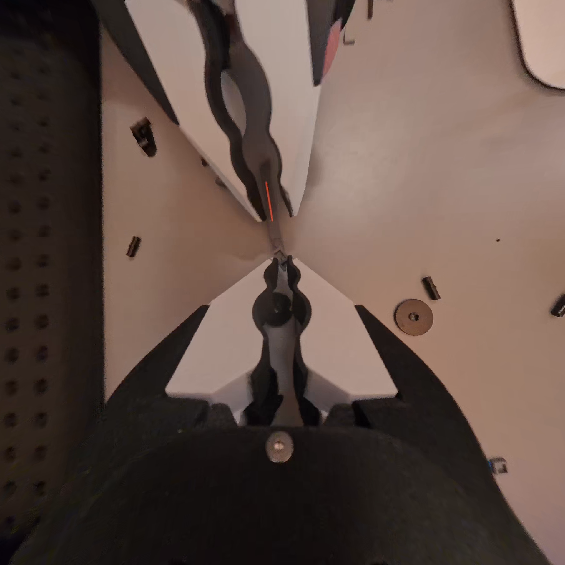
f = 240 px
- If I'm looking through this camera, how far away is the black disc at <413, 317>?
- I'd estimate 159 millimeters.
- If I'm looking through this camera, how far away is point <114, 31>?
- I'd estimate 96 millimeters.
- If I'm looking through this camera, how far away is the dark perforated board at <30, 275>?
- I'd estimate 170 millimeters.
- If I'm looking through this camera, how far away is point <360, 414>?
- I'd estimate 60 millimeters.
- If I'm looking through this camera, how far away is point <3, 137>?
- I'd estimate 183 millimeters.
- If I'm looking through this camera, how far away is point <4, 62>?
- I'd estimate 189 millimeters.
